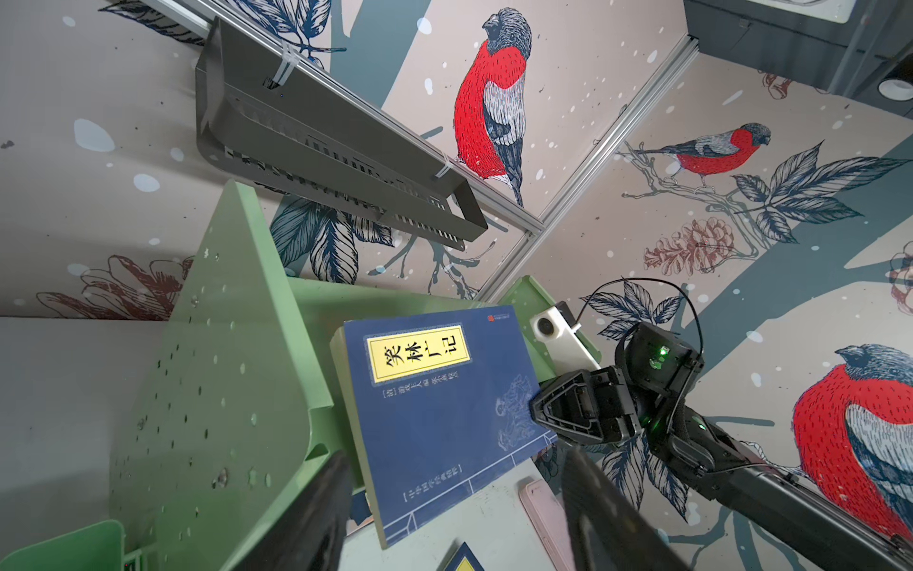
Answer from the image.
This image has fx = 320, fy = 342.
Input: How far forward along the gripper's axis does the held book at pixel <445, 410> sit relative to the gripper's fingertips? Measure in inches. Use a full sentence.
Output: Counting only the direction the gripper points, the held book at pixel <445, 410> is ahead of the jaw tips by 4.7 in.
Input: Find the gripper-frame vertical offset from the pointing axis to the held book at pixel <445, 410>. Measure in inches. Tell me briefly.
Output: It's 4.4 in down.
